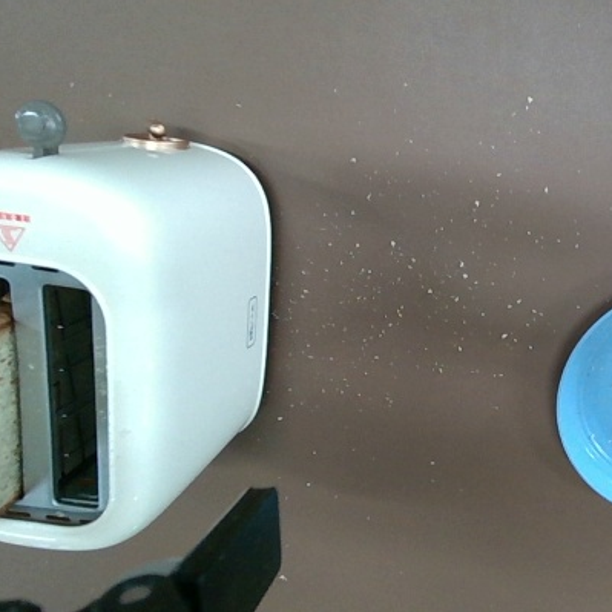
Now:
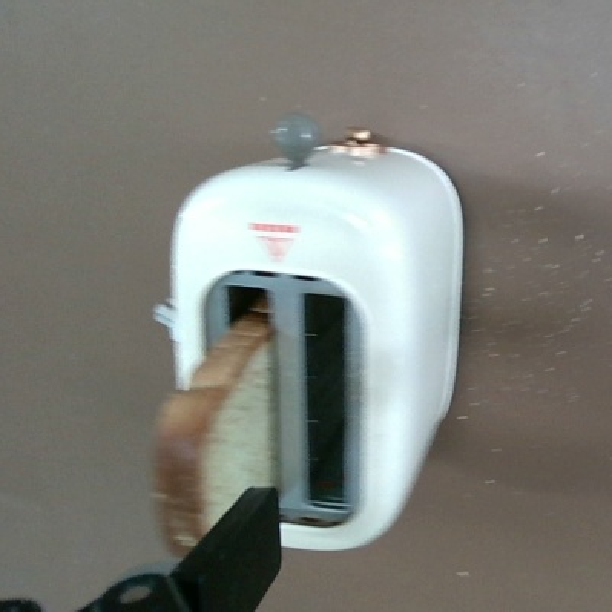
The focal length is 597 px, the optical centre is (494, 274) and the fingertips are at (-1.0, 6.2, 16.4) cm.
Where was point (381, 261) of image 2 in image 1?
[120, 255]
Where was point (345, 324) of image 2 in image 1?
[93, 317]
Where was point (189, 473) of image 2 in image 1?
out of view
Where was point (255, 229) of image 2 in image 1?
out of view
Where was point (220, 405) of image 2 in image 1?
out of view
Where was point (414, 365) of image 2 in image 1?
[168, 362]
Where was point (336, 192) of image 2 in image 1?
[76, 183]
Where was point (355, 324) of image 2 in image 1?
[98, 318]
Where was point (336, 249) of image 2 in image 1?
[73, 241]
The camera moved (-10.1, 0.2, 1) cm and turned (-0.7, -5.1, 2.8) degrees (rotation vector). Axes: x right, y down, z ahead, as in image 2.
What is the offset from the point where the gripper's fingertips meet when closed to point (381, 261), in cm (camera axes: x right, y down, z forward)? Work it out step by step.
Same point in image 1: (120, 255)
Lens distortion: small
With the camera's turn undone = (120, 255) rotated by (0.7, 5.1, -2.8) degrees = (190, 265)
Disparity in x = 190 − 381 = -191 px
Pixels from centre = 190 − 494 = -304 px
Depth = (focal length × move right − pixels from centre × move ahead) / disparity = (597 × (-10.1) − (-304) × 1) / (-191) = (-6029.7 − (-304)) / (-191) = -5725.7 / (-191) = 30.0 cm
Right of the camera = (x − centre x) × depth / focal length = (381 − 494) × 30.0 / 597 = -5.7 cm
Down from the camera = (y − centre y) × depth / focal length = (261 − 274) × 30.0 / 597 = -0.7 cm
Offset = (right, down, depth) − fingertips = (-5.7, -0.7, 30.0) − (-1.0, 6.2, 16.4) = (-4.7, -6.9, 13.6) cm
Is that point where the fingertips would close? no
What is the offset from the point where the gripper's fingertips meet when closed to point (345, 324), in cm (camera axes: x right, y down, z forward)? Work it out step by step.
Same point in image 1: (93, 317)
Lens distortion: small
With the camera's turn undone = (93, 317) rotated by (0.7, 5.1, -2.8) degrees = (168, 325)
Disparity in x = 168 − 345 = -177 px
Pixels from centre = 168 − 494 = -326 px
Depth = (focal length × move right − pixels from centre × move ahead) / disparity = (597 × (-10.1) − (-326) × 1) / (-177) = (-6029.7 − (-326)) / (-177) = -5703.7 / (-177) = 32.2 cm
Right of the camera = (x − centre x) × depth / focal length = (345 − 494) × 32.2 / 597 = -8.0 cm
Down from the camera = (y − centre y) × depth / focal length = (324 − 274) × 32.2 / 597 = 2.7 cm
Offset = (right, down, depth) − fingertips = (-8.0, 2.7, 32.2) − (-1.0, 6.2, 16.4) = (-7.0, -3.5, 15.8) cm
Is that point where the fingertips would close? no
